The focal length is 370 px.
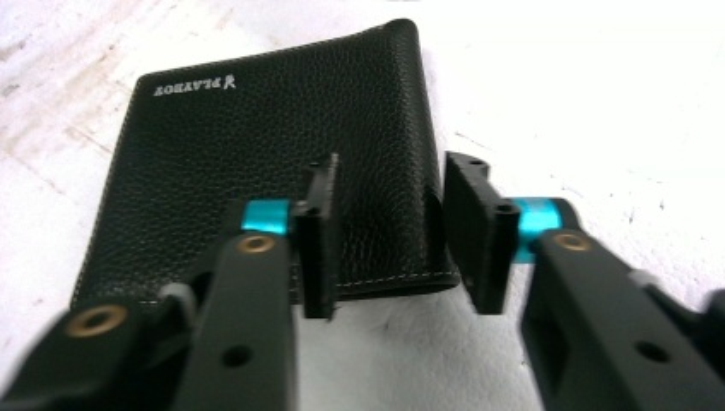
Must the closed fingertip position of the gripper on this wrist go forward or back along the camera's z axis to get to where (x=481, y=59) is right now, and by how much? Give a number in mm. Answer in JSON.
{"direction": "forward", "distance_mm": 32}

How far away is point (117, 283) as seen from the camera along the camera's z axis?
0.10 metres

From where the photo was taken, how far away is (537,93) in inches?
5.30

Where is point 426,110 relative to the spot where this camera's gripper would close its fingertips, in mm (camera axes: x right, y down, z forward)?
(11, -36, 3)

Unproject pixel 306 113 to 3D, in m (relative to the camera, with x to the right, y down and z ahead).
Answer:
(-0.018, -0.029, 0.119)

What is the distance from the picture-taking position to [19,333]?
0.12m

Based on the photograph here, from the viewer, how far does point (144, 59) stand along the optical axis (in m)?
0.17

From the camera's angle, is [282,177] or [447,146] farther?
[447,146]

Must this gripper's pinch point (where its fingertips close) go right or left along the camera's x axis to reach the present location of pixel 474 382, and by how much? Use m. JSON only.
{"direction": "right", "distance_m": 0.021}

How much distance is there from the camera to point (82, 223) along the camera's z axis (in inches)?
5.41

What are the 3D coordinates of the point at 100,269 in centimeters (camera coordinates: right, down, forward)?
(-7.2, 1.8, 10.1)

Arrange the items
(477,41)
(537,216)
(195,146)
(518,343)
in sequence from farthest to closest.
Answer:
(477,41) > (195,146) > (518,343) > (537,216)

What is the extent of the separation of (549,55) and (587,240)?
0.318ft

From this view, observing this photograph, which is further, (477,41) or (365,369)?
(477,41)

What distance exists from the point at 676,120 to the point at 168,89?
7.03 inches

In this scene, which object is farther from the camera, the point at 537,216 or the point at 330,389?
the point at 330,389

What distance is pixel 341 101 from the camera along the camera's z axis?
11.8 cm

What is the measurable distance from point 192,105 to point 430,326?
11.3cm

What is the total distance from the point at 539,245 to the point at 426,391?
0.05 m

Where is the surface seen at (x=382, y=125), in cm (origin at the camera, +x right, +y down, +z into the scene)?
(0.6, -2.3, 11.0)

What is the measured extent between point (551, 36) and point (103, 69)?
198 mm

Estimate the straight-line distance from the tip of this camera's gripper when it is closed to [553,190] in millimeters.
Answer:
54

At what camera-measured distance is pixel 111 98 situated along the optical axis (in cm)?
16.4

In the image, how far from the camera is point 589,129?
0.13 meters

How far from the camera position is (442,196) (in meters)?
0.10

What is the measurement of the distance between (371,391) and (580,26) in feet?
0.50

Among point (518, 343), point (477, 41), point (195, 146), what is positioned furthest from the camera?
point (477, 41)
